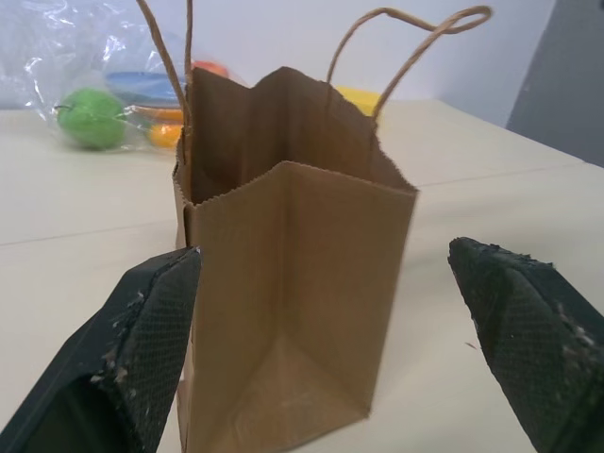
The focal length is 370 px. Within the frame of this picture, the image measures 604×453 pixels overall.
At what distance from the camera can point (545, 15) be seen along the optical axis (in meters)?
0.85

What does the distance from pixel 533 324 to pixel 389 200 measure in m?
0.09

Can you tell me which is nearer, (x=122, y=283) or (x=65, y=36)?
(x=122, y=283)

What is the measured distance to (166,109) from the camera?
48.2 cm

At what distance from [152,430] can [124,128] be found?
46.4 cm

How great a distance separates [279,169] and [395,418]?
160mm

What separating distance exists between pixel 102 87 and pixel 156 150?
11.2 centimetres

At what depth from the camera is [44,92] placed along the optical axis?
451mm

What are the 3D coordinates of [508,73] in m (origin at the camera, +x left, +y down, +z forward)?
(-0.501, -0.383, 0.899)

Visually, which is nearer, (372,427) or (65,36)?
(372,427)

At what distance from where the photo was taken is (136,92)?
48.7 centimetres

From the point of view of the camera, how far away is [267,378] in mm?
229

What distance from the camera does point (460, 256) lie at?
0.317 feet

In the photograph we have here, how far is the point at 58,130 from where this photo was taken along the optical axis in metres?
0.46

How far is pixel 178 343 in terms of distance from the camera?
0.08 metres

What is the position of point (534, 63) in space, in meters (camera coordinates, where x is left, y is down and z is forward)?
(-0.573, -0.411, 0.909)

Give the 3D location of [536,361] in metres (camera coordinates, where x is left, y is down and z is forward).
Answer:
(-0.043, 0.024, 0.068)

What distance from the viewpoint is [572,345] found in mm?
60

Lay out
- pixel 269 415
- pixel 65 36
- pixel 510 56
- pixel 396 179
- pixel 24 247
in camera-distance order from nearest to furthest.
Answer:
pixel 396 179 < pixel 269 415 < pixel 24 247 < pixel 65 36 < pixel 510 56

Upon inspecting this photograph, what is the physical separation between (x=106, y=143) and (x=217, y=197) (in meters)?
0.40

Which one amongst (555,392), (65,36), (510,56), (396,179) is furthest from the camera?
(510,56)

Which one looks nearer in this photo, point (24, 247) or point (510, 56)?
point (24, 247)

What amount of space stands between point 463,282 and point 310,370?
163 mm
